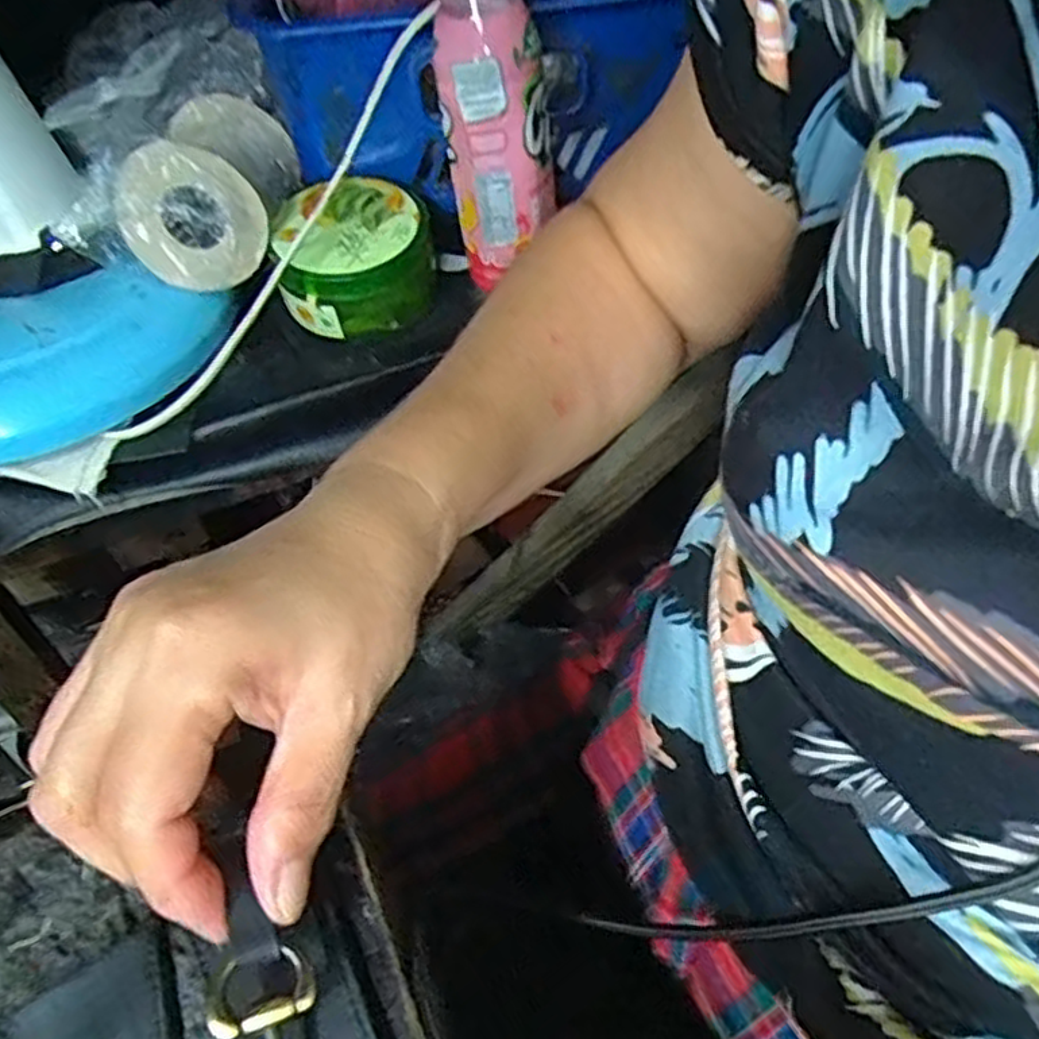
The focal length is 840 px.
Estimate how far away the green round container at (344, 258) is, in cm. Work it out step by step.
Edges: (273, 253), (435, 253)
Physical size: about 10.7 cm
Size in pixels = 435 - 273 = 162 px
Depth = focal length * physical size / size in pixels = 840 * 10.7 / 162 = 55.5 cm
